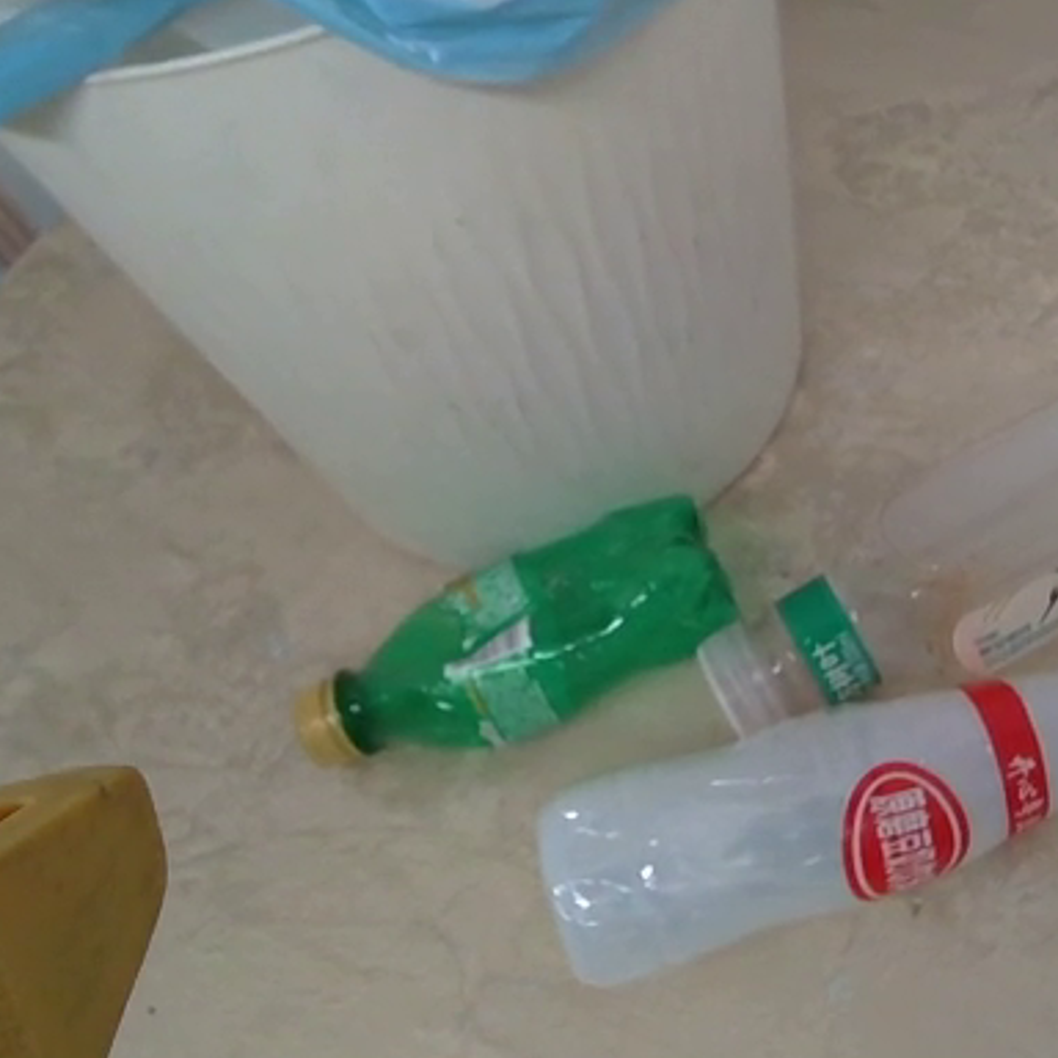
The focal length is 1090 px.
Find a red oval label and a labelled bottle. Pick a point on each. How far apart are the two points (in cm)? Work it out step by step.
Red oval label: pixel (907, 836), depth ~ 29.7 cm
Labelled bottle: pixel (847, 808), depth ~ 29.8 cm
Gap in the image plane ~ 1.8 cm
Depth gap = 29.8 - 29.7 = 0.1 cm
Distance = sqrt(gap in the image plane**2 + depth gap**2) = sqrt(1.8**2 + 0.1**2) = 1.8 cm
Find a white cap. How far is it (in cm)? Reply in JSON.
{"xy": [742, 687], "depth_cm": 34.3}
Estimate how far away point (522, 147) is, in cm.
26.5
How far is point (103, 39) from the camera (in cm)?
22.4
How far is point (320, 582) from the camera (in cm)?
44.8
